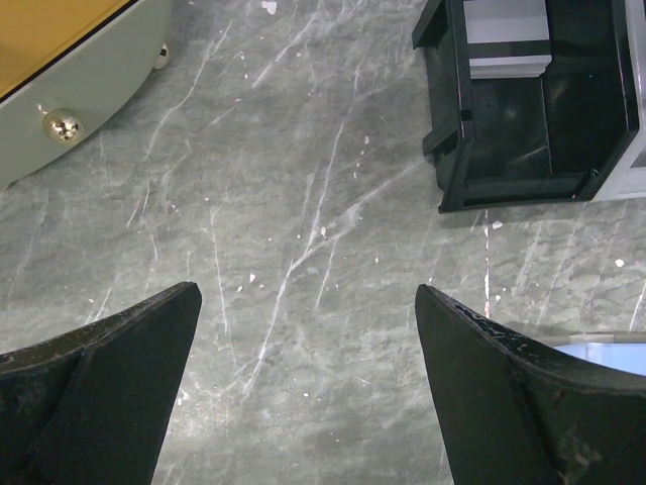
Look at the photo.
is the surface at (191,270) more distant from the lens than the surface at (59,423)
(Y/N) Y
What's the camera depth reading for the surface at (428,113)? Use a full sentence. From the lens, the surface at (428,113) is about 32.9 centimetres away.
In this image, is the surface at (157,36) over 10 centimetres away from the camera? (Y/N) Y
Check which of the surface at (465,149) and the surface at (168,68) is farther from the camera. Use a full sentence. Ranking the surface at (465,149) and the surface at (168,68) by depth, the farther comes out as the surface at (168,68).
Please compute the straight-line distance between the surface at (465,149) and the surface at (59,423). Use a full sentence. The surface at (465,149) and the surface at (59,423) are 24.8 centimetres apart.
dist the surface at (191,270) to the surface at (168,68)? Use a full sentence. Going straight from the surface at (191,270) to the surface at (168,68) covers 16.4 centimetres.
